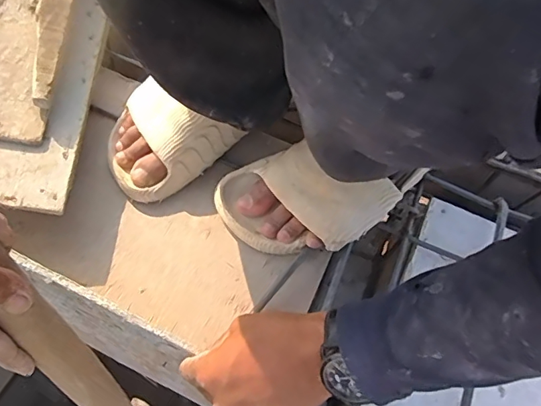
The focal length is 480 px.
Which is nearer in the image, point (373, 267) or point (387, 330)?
point (387, 330)

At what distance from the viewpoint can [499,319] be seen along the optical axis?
276 mm

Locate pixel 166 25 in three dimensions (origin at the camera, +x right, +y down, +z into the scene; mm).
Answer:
(-86, -144, 392)

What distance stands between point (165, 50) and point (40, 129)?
0.579ft

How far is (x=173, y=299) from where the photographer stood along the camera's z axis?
0.49m

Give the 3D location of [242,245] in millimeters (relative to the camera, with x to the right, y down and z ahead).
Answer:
(-32, 47, 532)

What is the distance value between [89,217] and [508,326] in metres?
0.42

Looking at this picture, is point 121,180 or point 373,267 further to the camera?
point 373,267

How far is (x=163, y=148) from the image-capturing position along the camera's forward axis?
51.9 cm

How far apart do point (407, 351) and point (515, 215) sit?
33.0cm

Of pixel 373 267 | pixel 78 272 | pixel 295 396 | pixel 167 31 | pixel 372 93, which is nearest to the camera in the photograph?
pixel 372 93

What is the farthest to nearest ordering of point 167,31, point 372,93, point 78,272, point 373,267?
1. point 373,267
2. point 78,272
3. point 167,31
4. point 372,93

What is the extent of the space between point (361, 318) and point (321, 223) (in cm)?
18.8

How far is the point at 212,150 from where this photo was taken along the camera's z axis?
0.56 metres

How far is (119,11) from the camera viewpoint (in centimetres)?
36.4

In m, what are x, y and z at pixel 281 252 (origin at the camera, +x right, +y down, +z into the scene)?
(0.011, 0.054, 0.519)

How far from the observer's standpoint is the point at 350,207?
49.3 cm

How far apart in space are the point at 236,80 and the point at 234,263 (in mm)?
191

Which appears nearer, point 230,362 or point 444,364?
point 444,364

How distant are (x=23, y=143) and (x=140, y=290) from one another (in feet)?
0.65

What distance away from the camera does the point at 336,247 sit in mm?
504

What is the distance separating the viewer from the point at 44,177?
0.46 meters

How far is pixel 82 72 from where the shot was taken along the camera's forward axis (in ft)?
1.78
